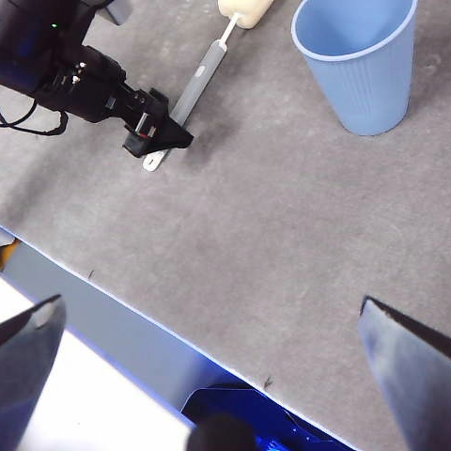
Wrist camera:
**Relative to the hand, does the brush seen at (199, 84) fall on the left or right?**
left

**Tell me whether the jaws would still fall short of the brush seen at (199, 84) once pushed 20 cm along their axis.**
Yes

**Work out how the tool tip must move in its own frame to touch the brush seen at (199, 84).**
Left: 1.6 cm, up: 4.7 cm, forward: 37.9 cm

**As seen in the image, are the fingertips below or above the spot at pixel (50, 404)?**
Above

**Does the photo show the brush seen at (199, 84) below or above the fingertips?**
Above

